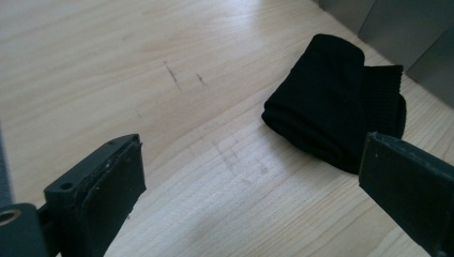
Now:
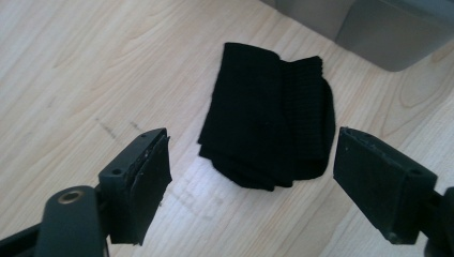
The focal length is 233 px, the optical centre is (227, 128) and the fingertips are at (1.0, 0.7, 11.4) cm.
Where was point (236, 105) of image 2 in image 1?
[316, 79]
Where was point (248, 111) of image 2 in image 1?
[328, 87]
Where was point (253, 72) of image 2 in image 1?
[339, 59]
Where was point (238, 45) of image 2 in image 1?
[328, 37]
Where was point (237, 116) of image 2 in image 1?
[316, 87]
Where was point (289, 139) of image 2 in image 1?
[364, 121]
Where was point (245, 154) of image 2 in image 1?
[319, 119]
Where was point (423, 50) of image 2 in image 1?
out of view
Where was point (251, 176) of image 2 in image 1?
[320, 139]
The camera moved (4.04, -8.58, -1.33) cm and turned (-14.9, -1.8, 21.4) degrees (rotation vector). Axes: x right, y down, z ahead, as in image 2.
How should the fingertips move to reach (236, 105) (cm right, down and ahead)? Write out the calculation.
Match in image 1: (316, 79)
Lens distortion: small
With the camera's turn undone = (316, 79) rotated by (14.9, 1.8, -21.4) degrees = (296, -25)
Disparity in y = -25 - 105 = -130 px
Pixels from centre = -25 - 128 = -153 px
Depth = (focal length * move down - pixels from centre * move ahead) / disparity = (233 * (-8.58) - (-153) * (-1.33)) / (-130) = (-1999.14 - 203.49) / (-130) = -2202.63 / (-130) = 16.9 cm
Right of the camera = (x - centre x) * depth / focal length = (236 - 227) * 16.9 / 233 = 0.7 cm
Down from the camera = (y - centre y) * depth / focal length = (105 - 128) * 16.9 / 233 = -1.7 cm
Offset = (right, down, depth) - fingertips = (0.7, -1.7, 16.9) - (1.0, 0.7, 11.4) = (-0.3, -2.4, 5.5) cm
Between the fingers? no
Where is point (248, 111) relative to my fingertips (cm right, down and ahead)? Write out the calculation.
Match in image 1: (328, 87)
Lens distortion: small
With the camera's turn undone = (328, 87) rotated by (14.9, 1.8, -21.4) degrees = (311, -21)
Disparity in y = -21 - 111 = -132 px
Pixels from centre = -21 - 128 = -149 px
Depth = (focal length * move down - pixels from centre * move ahead) / disparity = (233 * (-8.58) - (-149) * (-1.33)) / (-132) = (-1999.14 - 198.17) / (-132) = -2197.31 / (-132) = 16.6 cm
Right of the camera = (x - centre x) * depth / focal length = (248 - 227) * 16.6 / 233 = 1.5 cm
Down from the camera = (y - centre y) * depth / focal length = (111 - 128) * 16.6 / 233 = -1.2 cm
Offset = (right, down, depth) - fingertips = (1.5, -1.2, 16.6) - (1.0, 0.7, 11.4) = (0.5, -1.9, 5.2) cm
Between the fingers? no
